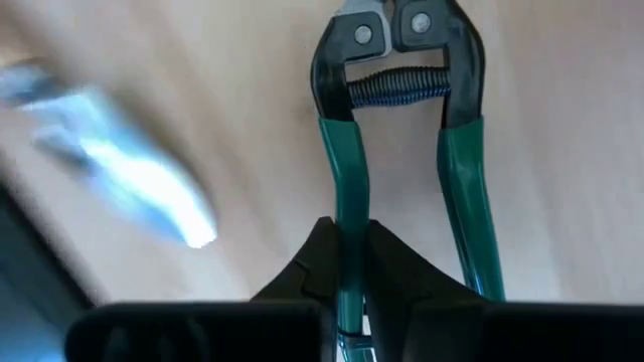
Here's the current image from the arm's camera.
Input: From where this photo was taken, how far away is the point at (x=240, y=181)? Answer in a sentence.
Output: It's roughly 12.0 cm from the lens.
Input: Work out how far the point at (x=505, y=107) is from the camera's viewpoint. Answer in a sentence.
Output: Its depth is about 10.4 cm.
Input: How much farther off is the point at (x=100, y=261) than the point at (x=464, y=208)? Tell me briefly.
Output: Something like 4.2 cm.
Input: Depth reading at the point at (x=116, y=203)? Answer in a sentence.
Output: The camera is 12.3 cm from the point at (x=116, y=203).
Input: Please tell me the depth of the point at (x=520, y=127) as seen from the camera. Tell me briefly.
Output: Looks like 10.5 cm.
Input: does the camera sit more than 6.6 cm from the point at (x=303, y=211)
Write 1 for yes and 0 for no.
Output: 1
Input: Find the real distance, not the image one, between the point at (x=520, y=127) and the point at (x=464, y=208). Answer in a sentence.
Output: The distance is about 3.6 cm.
